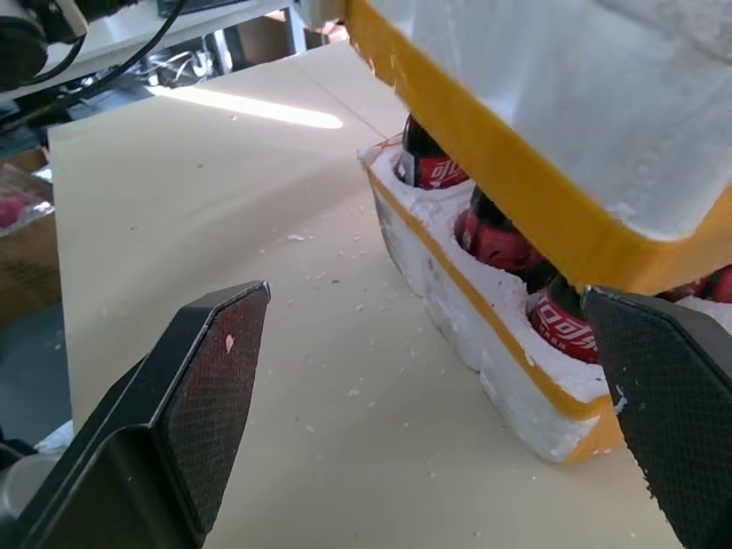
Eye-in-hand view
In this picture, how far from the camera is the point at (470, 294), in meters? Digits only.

0.256

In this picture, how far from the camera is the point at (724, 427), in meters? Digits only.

0.061

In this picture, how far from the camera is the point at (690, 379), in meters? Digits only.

0.068

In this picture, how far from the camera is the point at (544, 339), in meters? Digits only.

0.223

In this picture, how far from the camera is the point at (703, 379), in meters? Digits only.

0.065

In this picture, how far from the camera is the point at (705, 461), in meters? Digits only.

0.064

